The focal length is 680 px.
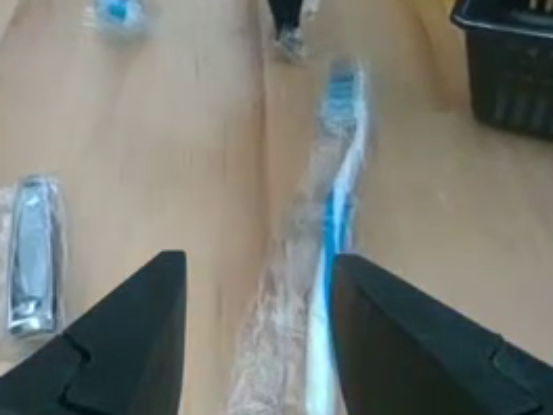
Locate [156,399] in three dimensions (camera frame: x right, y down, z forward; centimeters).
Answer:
(-1.4, 2.2, 7.7)

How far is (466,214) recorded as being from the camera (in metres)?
0.249

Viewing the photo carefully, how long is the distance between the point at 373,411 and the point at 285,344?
0.127m

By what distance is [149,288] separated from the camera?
8.8 centimetres

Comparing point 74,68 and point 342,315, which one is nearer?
point 342,315

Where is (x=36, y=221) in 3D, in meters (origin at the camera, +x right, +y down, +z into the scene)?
(-0.088, 0.005, 0.243)

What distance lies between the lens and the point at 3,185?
267 mm

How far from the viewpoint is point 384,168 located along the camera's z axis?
0.874 feet

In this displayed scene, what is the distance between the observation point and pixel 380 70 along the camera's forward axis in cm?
30.9

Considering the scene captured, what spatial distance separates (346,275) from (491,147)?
19.1 cm

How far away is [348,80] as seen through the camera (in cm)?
29.5

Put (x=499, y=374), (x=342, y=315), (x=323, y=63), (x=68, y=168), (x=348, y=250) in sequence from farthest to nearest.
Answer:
(x=323, y=63), (x=68, y=168), (x=348, y=250), (x=342, y=315), (x=499, y=374)

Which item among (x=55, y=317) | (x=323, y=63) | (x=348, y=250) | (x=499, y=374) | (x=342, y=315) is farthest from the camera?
(x=323, y=63)

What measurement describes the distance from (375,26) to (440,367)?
0.286 metres

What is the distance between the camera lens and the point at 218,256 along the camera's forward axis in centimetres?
23.8

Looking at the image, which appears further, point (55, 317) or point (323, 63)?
point (323, 63)

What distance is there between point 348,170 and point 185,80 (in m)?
0.098

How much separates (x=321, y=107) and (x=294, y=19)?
1.92 inches

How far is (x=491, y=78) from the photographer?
0.856 feet

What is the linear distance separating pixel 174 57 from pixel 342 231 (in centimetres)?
13.5

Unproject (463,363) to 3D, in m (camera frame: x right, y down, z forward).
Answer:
(0.019, 0.016, 0.073)

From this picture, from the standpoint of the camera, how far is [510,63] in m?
0.253

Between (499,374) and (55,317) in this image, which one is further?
(55,317)
